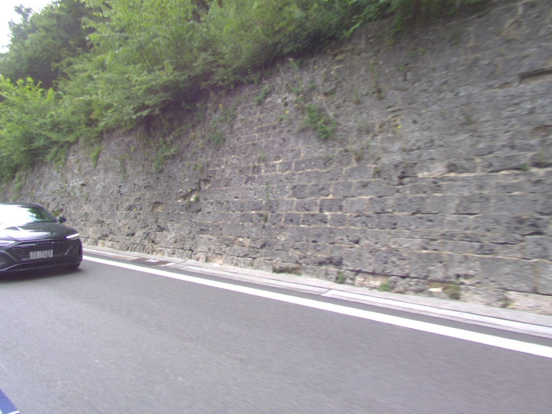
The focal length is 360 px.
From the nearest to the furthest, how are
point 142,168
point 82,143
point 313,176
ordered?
point 313,176 < point 142,168 < point 82,143

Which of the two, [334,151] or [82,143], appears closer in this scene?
[334,151]

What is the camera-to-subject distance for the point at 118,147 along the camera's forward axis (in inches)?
535

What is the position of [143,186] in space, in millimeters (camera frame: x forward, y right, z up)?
(11657, -4285, 633)

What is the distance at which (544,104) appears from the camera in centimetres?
507

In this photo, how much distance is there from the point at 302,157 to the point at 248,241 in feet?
7.06

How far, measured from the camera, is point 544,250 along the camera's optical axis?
185 inches

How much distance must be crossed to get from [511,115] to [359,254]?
305 centimetres

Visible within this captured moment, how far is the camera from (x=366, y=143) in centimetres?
671

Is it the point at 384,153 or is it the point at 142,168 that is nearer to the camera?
the point at 384,153

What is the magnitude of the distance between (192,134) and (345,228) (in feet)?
19.7

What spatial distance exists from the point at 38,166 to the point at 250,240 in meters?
17.6

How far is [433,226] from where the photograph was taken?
5.62 metres

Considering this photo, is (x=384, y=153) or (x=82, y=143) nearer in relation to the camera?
(x=384, y=153)

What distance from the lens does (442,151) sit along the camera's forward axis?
19.0 ft

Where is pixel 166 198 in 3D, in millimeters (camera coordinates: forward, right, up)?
(10594, -3224, 245)

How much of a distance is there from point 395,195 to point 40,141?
18.4m

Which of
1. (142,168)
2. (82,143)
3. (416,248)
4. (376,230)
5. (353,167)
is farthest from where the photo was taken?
(82,143)

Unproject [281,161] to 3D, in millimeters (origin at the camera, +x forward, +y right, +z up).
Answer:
(8032, 113, 975)

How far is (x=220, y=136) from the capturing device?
9.53 meters

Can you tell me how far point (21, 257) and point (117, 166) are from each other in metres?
5.06

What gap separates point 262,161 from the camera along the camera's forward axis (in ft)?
27.6

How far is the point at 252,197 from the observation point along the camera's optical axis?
8281mm
